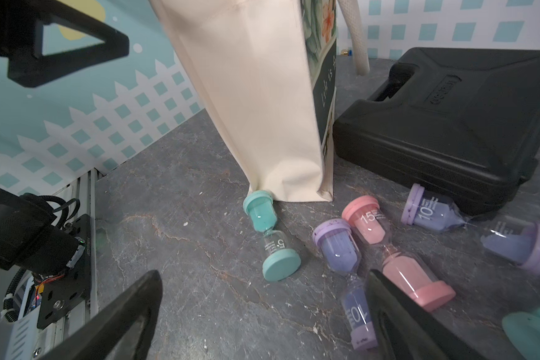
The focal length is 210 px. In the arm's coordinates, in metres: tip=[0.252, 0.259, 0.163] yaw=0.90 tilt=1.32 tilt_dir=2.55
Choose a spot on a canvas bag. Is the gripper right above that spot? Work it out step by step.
Canvas bag: pixel (253, 38)
Where the gripper would land: (315, 355)
Error right in the picture ≈ 0.007 m (measured parallel to the ground, though from here the point appears left of the landing spot)
Error up in the picture ≈ 0.176 m
Picture right, in the arm's axes = (cos(yaw), sin(yaw)) = (cos(0.90), sin(0.90)) = (0.622, 0.783)
Picture up, in the arm's axes = (-sin(yaw), cos(yaw)) = (-0.783, 0.622)
Move = error right × picture right + error up × picture up = 0.007 × (0.622, 0.783) + 0.176 × (-0.783, 0.622) = (-0.133, 0.115) m
Goal = tip + move = (0.252, 0.259) + (-0.133, 0.115) = (0.119, 0.374) m
Distance to move = √((-0.133)² + 0.115²) = 0.176 m
Lined up (within 0.02 m)? 0.176 ≥ 0.02, so no
